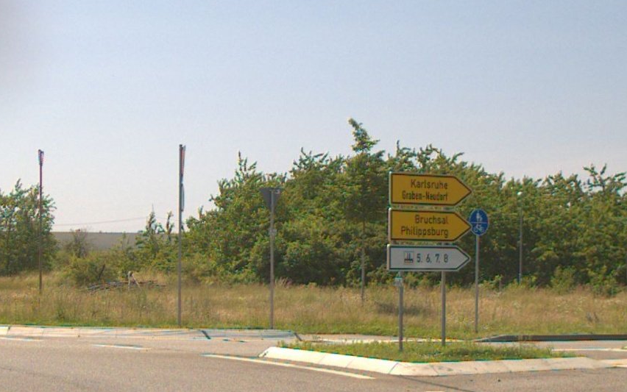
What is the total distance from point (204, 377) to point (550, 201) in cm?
5544

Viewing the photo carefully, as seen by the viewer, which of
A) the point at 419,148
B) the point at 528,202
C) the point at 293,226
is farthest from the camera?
the point at 419,148

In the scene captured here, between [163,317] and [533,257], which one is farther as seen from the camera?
[533,257]

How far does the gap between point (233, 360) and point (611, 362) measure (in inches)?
238

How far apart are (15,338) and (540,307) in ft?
62.1

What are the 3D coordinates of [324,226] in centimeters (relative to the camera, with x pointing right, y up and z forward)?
(58, -168, 6902)

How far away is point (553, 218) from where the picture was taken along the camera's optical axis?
6822cm

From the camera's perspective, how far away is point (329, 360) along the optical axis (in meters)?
18.2

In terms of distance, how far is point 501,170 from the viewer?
70.7m

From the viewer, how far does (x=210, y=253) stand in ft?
245

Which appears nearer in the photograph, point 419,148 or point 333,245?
point 333,245

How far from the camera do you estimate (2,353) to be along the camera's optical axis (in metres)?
18.8

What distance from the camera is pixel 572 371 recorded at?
18.2 m

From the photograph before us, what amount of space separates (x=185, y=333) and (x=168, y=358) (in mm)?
6299

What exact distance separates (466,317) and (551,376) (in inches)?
518

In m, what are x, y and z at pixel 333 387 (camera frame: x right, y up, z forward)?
(0.24, -2.27, 14.76)

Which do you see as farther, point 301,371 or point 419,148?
point 419,148

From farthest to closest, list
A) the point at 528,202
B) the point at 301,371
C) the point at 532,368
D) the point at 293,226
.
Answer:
1. the point at 528,202
2. the point at 293,226
3. the point at 532,368
4. the point at 301,371

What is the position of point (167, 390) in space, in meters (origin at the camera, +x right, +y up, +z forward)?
(-1.72, -2.19, 13.89)

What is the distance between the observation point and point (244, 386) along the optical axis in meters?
14.5

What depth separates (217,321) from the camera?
30.4 meters

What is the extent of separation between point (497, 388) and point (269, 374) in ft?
9.90

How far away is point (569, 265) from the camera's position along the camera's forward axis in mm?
57742
